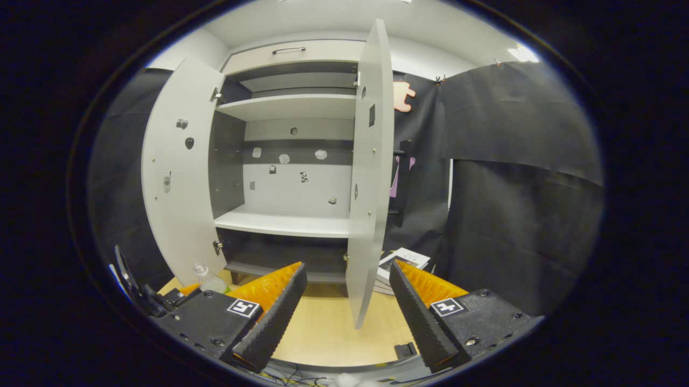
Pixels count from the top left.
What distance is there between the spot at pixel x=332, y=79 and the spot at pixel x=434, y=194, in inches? 39.2 in
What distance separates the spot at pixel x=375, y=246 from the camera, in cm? 23.5 cm
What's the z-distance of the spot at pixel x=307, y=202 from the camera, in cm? 76.6 cm
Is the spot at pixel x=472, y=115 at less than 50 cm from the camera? no
